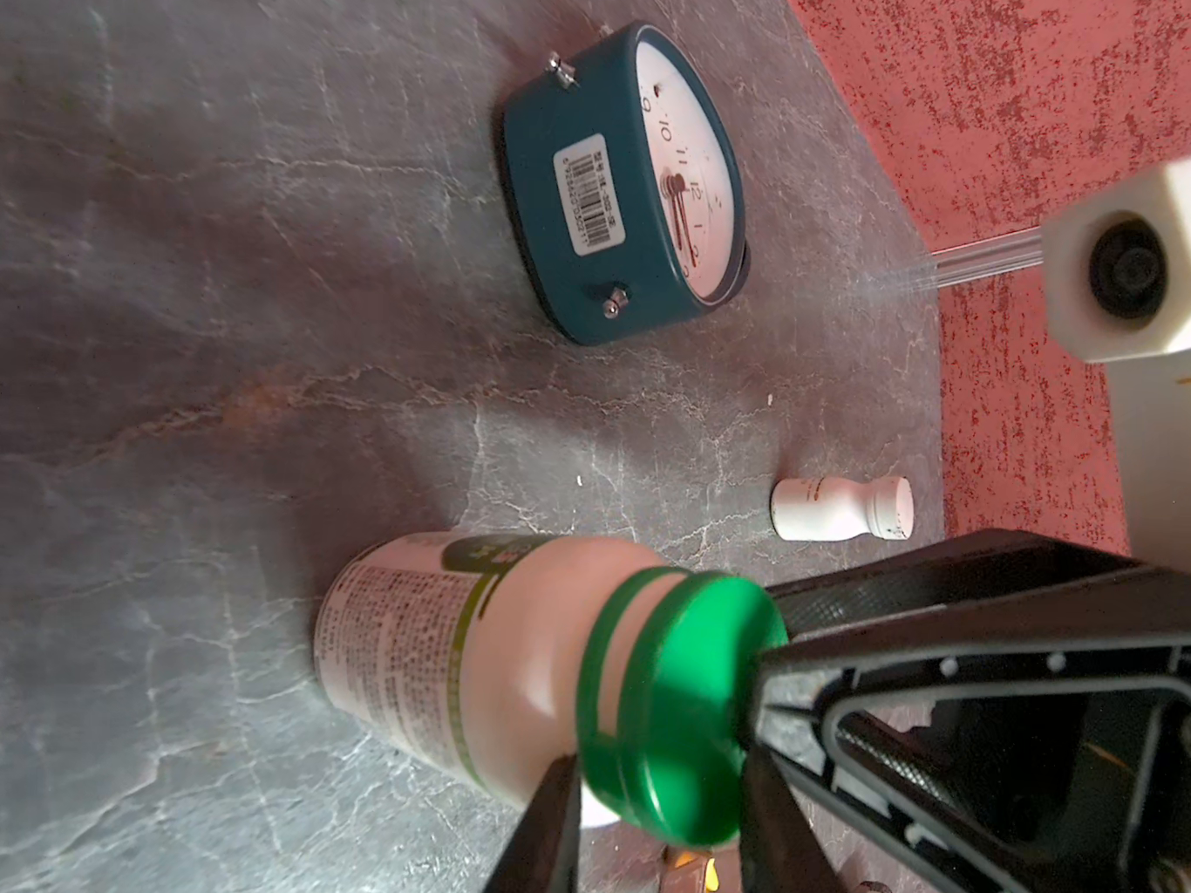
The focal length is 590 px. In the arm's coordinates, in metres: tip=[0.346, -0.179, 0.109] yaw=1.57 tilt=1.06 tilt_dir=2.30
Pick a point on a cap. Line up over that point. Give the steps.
Cap: pixel (674, 698)
Going straight down, the gripper lands at: (656, 789)
Gap right in the image ≈ -0.003 m
Gap up in the image ≈ 0.014 m
Image right, in the arm's axes = (cos(yaw), sin(yaw)) = (cos(1.57), sin(1.57)) = (0.001, 1.000)
Image up, in the arm's axes = (-sin(yaw), cos(yaw)) = (-1.000, 0.001)
Move = gap right × image right + gap up × image up = -0.003 × (0.001, 1.000) + 0.014 × (-1.000, 0.001) = (-0.014, -0.003) m
Target = tip + move = (0.346, -0.179) + (-0.014, -0.003) = (0.332, -0.182) m
Length of the move = √((-0.014)² + (-0.003)²) = 0.014 m
Lined up already (within 0.02 m)? 0.014 < 0.02, so yes
